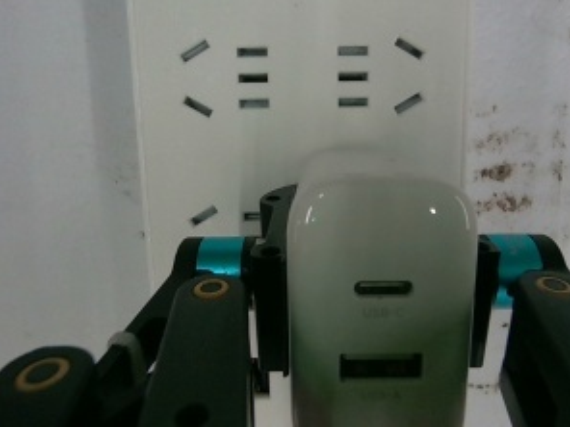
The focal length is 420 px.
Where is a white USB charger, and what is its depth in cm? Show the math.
Location: (376, 302)
Edges: (287, 291), (474, 291)
Size in pixels = 474 − 287 = 187 px
Physical size ≈ 3.1 cm
Depth = focal length × physical size ÷ size in pixels = 420 × 3.1 ÷ 187 = 7.0 cm
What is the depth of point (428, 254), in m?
0.07
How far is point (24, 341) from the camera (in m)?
0.14
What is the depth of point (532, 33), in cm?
13.3
